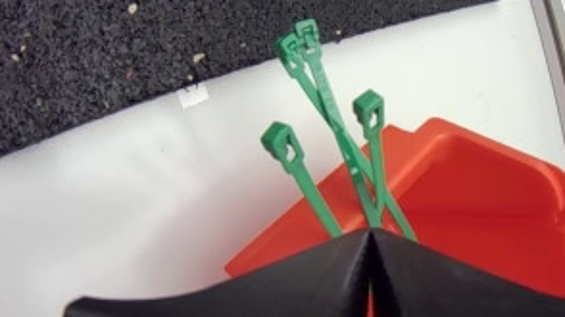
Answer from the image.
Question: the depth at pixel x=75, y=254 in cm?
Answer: 17.4

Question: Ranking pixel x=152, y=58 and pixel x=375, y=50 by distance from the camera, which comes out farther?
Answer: pixel x=375, y=50

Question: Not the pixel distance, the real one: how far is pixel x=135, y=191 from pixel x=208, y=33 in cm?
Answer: 7.9

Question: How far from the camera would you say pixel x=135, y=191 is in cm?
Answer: 19.0

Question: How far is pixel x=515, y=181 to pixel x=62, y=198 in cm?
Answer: 20.1

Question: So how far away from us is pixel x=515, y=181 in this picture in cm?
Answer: 17.8

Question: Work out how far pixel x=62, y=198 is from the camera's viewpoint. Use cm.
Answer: 17.2

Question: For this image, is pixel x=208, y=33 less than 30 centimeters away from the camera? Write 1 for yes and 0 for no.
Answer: 1

